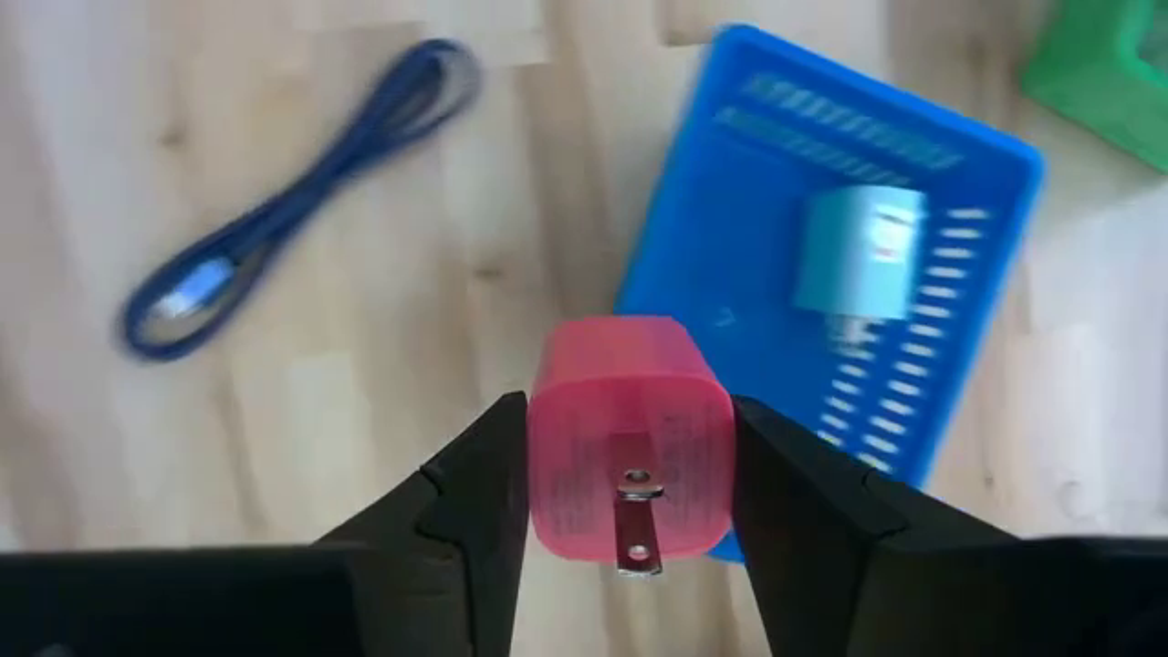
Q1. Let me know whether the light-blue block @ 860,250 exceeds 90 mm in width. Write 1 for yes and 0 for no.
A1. 0

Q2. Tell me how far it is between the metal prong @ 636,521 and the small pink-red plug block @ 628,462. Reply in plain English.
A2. ~9 mm

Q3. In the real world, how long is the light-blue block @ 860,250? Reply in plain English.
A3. 60 mm.

